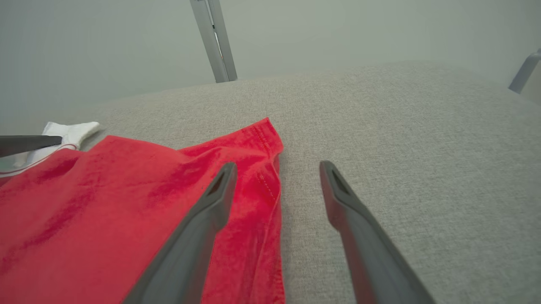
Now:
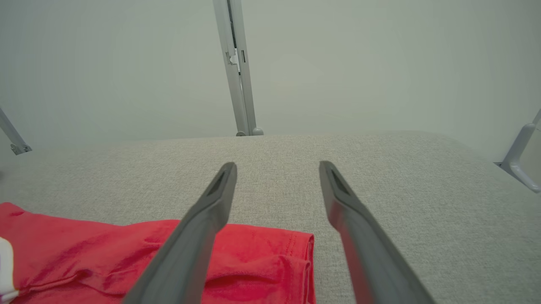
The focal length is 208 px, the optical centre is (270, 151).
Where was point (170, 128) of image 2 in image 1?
[140, 87]
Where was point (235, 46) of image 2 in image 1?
out of view
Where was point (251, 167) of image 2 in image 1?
[226, 112]
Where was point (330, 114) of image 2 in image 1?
[319, 55]
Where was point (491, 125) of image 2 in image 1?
[493, 57]
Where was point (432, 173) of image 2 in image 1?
[442, 100]
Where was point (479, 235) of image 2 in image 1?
[505, 162]
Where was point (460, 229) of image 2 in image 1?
[482, 157]
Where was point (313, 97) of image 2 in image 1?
[299, 36]
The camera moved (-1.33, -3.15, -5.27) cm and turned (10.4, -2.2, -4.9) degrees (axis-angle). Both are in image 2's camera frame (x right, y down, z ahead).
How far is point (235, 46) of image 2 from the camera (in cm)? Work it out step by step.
In image 1: out of view, so can't triangulate
Depth by eye ≈ 62.8 cm
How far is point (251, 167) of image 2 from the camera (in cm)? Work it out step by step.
In image 1: (226, 112)
Lens distortion: small
Corrected for the turn = (226, 112) rotated by (-10.4, 2.2, 4.9) degrees = (237, 147)
Disparity in y = 147 − 167 = -20 px
Pixels from centre = 147 − 151 = -4 px
Depth = (focal length × move down − pixels from centre × move ahead) ÷ disparity = (208 × (-3.15) − (-4) × (-5.27)) ÷ (-20) = (-655.2 − 21.08) ÷ (-20) = -676.28 ÷ (-20) = 33.8 cm
